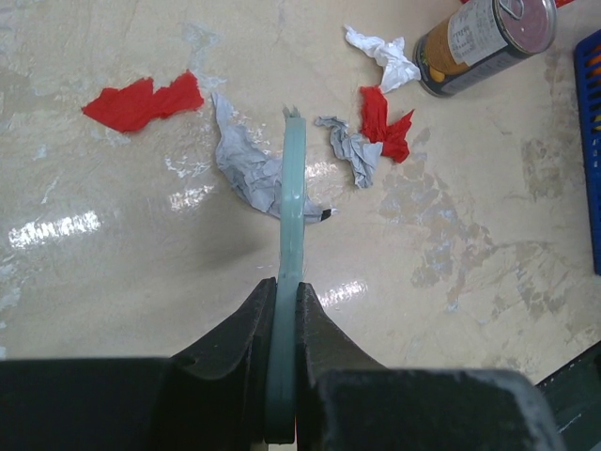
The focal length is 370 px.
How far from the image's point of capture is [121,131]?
28.2 centimetres

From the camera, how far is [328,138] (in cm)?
35.3

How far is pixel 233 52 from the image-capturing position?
0.32m

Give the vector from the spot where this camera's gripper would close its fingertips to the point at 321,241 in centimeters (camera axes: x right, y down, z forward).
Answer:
(2.2, -1.3, 19.8)

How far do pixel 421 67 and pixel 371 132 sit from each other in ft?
0.32

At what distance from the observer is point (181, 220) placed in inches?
11.73

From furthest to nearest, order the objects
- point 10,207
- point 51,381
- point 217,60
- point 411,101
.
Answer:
point 411,101 > point 217,60 > point 10,207 > point 51,381

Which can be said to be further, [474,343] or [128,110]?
[474,343]

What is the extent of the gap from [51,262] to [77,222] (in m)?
0.03

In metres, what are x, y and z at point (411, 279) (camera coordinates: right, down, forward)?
(0.111, 0.054, 0.385)

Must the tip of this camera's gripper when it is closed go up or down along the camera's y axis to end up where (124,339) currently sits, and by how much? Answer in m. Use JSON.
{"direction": "down", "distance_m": 0.061}

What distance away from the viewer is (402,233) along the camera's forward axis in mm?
383

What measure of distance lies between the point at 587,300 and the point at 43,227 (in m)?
0.63

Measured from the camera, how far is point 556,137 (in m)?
0.49

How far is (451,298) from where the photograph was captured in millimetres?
405

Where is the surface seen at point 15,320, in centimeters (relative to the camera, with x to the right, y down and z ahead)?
(-20.2, 6.4, 25.2)

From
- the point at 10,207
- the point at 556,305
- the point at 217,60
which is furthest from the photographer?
the point at 556,305

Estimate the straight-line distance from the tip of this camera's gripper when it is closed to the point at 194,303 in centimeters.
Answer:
17.6

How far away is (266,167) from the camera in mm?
324

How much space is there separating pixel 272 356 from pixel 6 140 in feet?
0.88

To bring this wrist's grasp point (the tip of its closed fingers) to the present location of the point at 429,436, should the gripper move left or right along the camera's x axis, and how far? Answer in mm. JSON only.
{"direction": "right", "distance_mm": 19}

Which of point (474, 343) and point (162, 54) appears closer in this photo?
point (162, 54)

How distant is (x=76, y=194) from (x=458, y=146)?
383mm

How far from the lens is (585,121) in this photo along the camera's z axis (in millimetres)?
498

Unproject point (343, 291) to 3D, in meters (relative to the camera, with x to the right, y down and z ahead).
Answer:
(0.035, 0.061, 0.353)

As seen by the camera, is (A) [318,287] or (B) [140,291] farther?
(A) [318,287]
